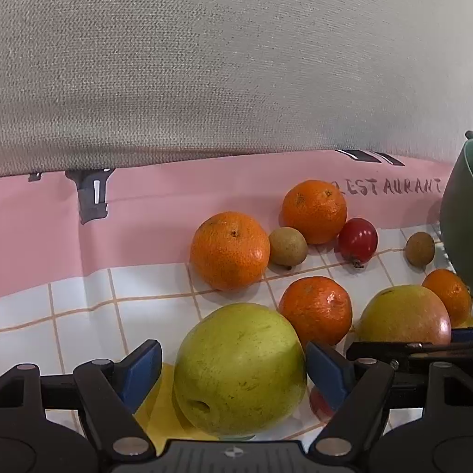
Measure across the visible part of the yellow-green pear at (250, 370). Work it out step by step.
True size ≈ 5.4 cm
Opposite edges: (174, 370), (305, 370)
Size in the image = 305 - 174 = 131 px
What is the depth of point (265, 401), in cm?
12.2
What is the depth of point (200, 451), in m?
0.059
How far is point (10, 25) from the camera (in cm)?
16.6
